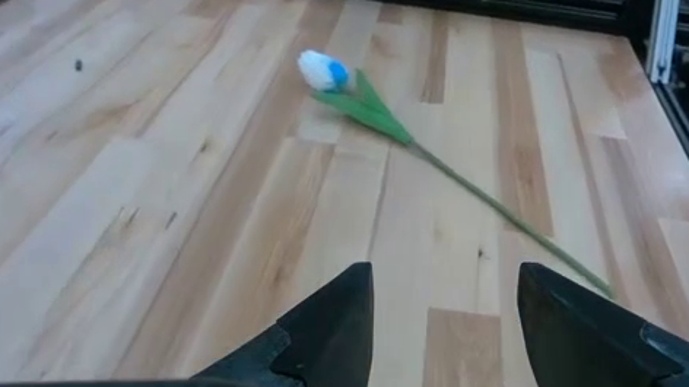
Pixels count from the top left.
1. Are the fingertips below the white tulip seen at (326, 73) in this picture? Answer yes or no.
yes
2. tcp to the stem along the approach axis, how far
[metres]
0.303 m
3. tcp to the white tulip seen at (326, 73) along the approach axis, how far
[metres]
0.356 m
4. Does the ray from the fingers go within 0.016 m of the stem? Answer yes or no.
no
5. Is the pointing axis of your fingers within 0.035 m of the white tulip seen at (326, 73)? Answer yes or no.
no
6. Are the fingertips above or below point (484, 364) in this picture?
above
